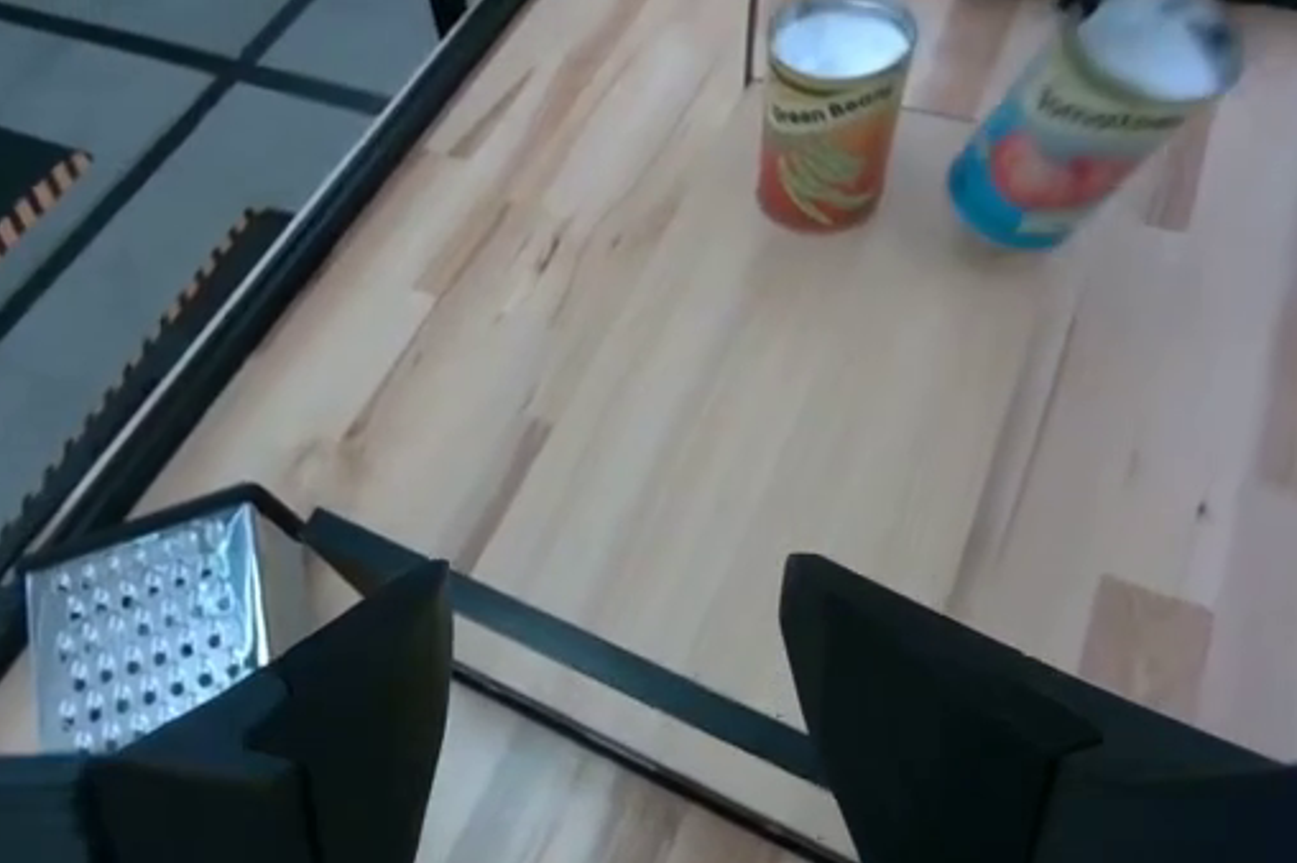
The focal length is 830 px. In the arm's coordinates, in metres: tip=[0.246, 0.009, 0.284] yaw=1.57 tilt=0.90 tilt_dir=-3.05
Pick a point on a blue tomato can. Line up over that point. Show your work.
Blue tomato can: pixel (1134, 67)
Spot straight below the gripper: (648, 839)
Offset right in the image ≈ 0.205 m
Offset up in the image ≈ 0.244 m
Image right, in the arm's axes = (cos(yaw), sin(yaw)) = (cos(1.57), sin(1.57)) = (0.001, 1.000)
Image up, in the arm's axes = (-sin(yaw), cos(yaw)) = (-1.000, 0.001)
Move = offset right · image right + offset up · image up = 0.205 · (0.001, 1.000) + 0.244 · (-1.000, 0.001) = (-0.244, 0.205) m
Target = tip + move = (0.246, 0.009) + (-0.244, 0.205) = (0.002, 0.214) m
Length of the move = √((-0.244)² + 0.205²) = 0.319 m
Lined up before the move (within 0.02 m)? 0.319 ≥ 0.02, so no
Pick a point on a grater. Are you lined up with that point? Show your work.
Grater: pixel (164, 606)
Spot straight below the gripper: (648, 839)
Offset right in the image ≈ -0.214 m
Offset up in the image ≈ 0.095 m
Image right, in the arm's axes = (cos(yaw), sin(yaw)) = (cos(1.57), sin(1.57)) = (0.001, 1.000)
Image up, in the arm's axes = (-sin(yaw), cos(yaw)) = (-1.000, 0.001)
Move = offset right · image right + offset up · image up = -0.214 · (0.001, 1.000) + 0.095 · (-1.000, 0.001) = (-0.095, -0.214) m
Target = tip + move = (0.246, 0.009) + (-0.095, -0.214) = (0.151, -0.205) m
Length of the move = √((-0.095)² + (-0.214)²) = 0.234 m
Lined up (within 0.02 m)? 0.234 ≥ 0.02, so no
